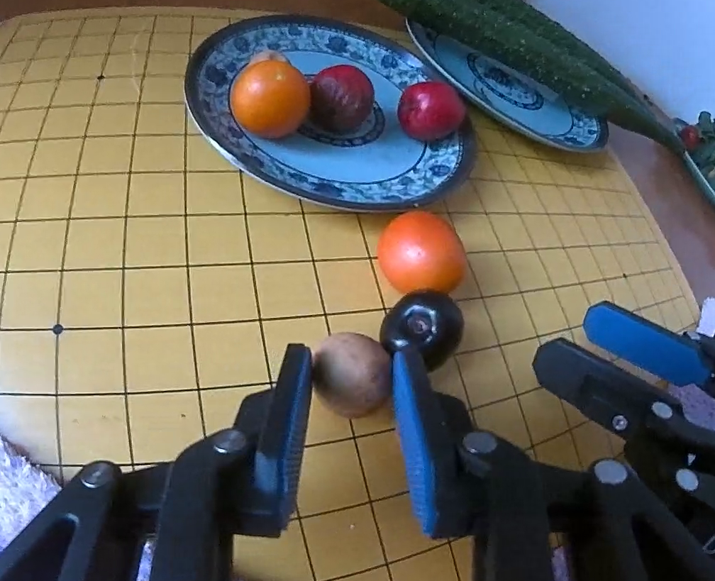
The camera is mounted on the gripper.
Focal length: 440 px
Input: What is the distance between the camera and the brown kiwi near column 352, row 374? Give it in centimeters.
Output: Roughly 11.0 cm.
Input: What's the difference between how far the dark red fruit near column 342, row 98 is and how far the black plum near column 423, row 328 is from the camera? Give it in centimeters.
Output: Roughly 3.8 cm.
Input: Could you estimate how far the blue-patterned plate near column 367, row 181 is from the camera? Give it in centimeters.
Output: Roughly 18.2 cm.
